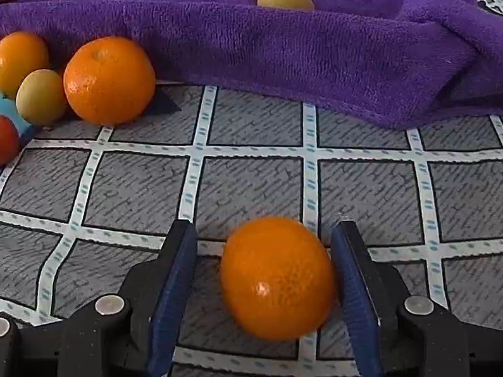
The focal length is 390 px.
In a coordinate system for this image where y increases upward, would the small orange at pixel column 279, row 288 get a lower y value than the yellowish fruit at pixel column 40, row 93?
yes
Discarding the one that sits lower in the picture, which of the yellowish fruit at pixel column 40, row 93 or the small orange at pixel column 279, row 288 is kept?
the yellowish fruit
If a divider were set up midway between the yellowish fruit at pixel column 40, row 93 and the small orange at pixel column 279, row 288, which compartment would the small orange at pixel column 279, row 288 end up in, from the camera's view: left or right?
right
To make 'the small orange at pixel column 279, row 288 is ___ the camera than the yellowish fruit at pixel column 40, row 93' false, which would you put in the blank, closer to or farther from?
farther from
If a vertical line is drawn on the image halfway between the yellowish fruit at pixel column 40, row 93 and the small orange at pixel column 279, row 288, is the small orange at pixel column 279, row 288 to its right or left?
right
